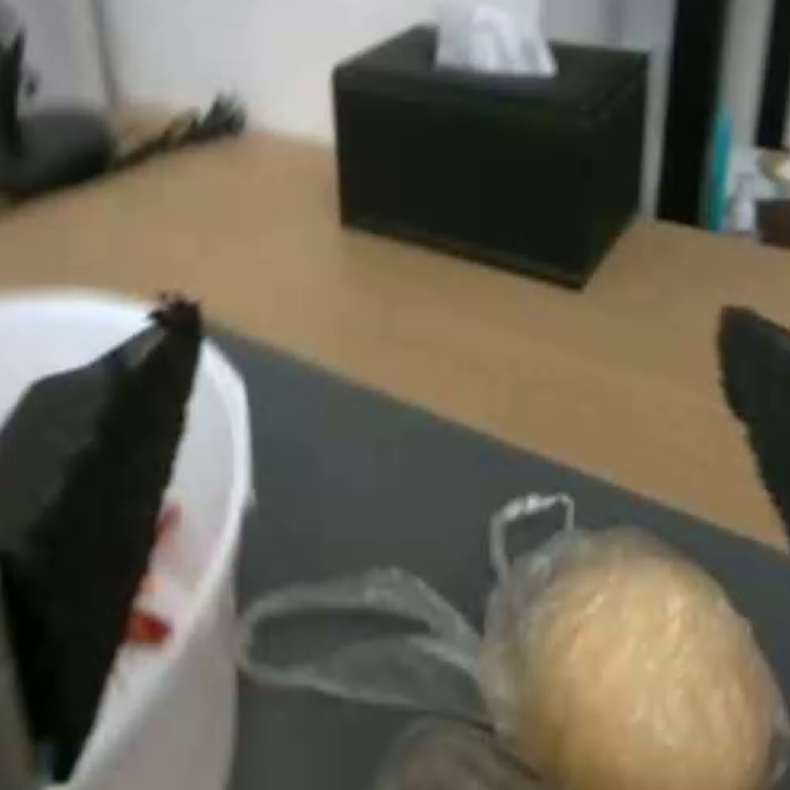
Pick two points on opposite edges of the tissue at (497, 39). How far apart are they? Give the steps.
Actual size: about 8.0 cm
Opposite edges: (438, 34), (547, 44)
Apparent size = sqrt((547 - 438)^2 + (44 - 34)^2) = 109 px
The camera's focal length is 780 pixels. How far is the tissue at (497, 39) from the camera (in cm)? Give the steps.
Distance = focal length * actual size / apparent size = 780 * 8.0 / 109 = 57.2 cm
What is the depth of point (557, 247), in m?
0.507
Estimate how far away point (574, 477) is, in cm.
37.4
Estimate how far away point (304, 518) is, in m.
0.360
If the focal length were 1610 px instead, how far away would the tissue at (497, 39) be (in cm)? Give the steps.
Distance = focal length * actual size / apparent size = 1610 * 8.0 / 109 = 118.2 cm
